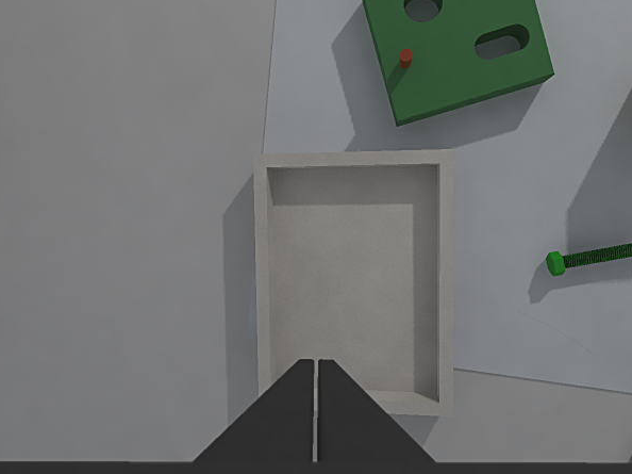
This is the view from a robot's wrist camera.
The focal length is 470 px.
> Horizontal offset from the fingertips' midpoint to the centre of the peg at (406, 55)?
4.3 inches
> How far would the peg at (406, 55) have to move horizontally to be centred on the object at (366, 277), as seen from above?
3.9 inches
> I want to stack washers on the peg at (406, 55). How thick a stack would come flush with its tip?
0.4 inches
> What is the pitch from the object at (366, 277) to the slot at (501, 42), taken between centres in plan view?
4.7 inches
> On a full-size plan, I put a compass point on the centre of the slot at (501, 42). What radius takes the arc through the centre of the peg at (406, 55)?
1.6 inches
